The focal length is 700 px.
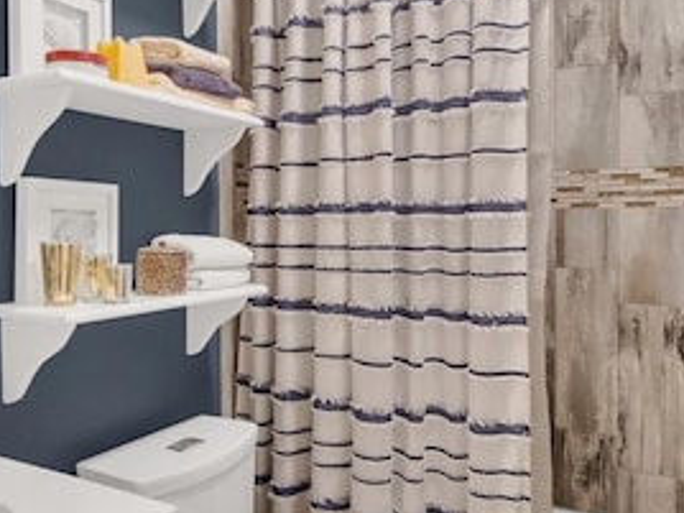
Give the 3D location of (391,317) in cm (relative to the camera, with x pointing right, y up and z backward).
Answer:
(11, -15, -173)

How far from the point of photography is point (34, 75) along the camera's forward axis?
1.12 meters

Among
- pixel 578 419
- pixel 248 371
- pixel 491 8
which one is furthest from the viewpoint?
pixel 578 419

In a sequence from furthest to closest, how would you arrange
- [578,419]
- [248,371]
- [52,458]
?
[578,419]
[248,371]
[52,458]

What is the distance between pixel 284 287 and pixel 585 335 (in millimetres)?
1056

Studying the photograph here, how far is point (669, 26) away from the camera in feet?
7.18

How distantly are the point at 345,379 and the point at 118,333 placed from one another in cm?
59

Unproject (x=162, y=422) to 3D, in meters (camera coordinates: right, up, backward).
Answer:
(-0.44, -0.40, -1.66)

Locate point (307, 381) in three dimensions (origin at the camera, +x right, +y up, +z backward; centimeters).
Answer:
(-10, -33, -187)

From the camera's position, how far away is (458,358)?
5.48ft

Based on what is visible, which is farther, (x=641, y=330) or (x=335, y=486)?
(x=641, y=330)

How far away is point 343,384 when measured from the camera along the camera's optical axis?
178 cm

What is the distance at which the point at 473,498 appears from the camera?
1613 mm

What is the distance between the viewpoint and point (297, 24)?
182 centimetres

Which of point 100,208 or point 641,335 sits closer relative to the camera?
point 100,208

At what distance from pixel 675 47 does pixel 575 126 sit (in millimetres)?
352

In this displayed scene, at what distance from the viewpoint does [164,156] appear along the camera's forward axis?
1.64 metres

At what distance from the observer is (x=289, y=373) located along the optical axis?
1833mm

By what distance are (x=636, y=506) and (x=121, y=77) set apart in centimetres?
198

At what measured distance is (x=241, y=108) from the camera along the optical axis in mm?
1562

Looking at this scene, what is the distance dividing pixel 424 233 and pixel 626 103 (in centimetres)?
98

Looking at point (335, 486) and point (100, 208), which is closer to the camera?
point (100, 208)

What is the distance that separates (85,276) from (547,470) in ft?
3.66
